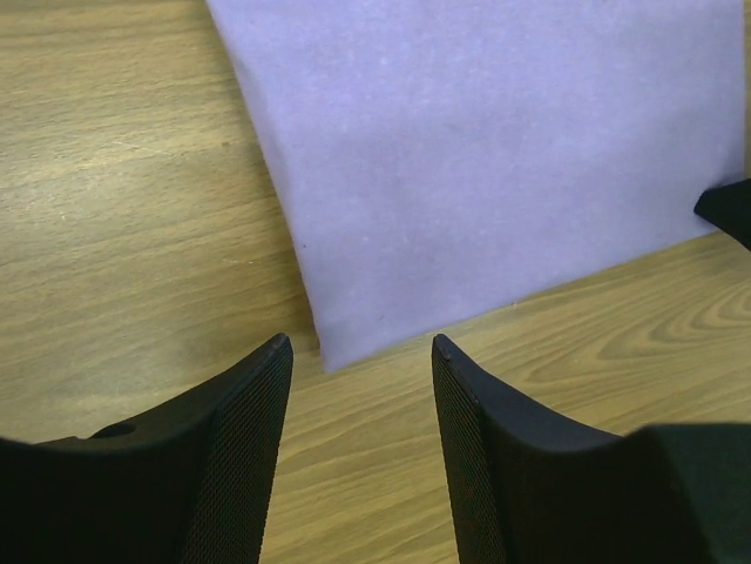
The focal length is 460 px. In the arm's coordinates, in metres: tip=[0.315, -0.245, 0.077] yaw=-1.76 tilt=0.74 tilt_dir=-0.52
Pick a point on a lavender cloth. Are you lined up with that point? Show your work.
Lavender cloth: at (471, 155)
Where the gripper would land if it went straight down: (330, 310)
Offset right in the image ≈ 0.064 m
Offset up in the image ≈ 0.065 m
Image right, in the arm's axes = (cos(yaw), sin(yaw)) = (cos(-1.76), sin(-1.76)) = (-0.188, -0.982)
Image up, in the arm's axes = (-sin(yaw), cos(yaw)) = (0.982, -0.188)
Move = offset right × image right + offset up × image up = 0.064 × (-0.188, -0.982) + 0.065 × (0.982, -0.188) = (0.052, -0.075) m
Goal = tip + move = (0.315, -0.245) + (0.052, -0.075) = (0.367, -0.320) m
Distance to move = √(0.052² + (-0.075)²) = 0.091 m
Lined up (within 0.02 m)? 0.091 ≥ 0.02, so no
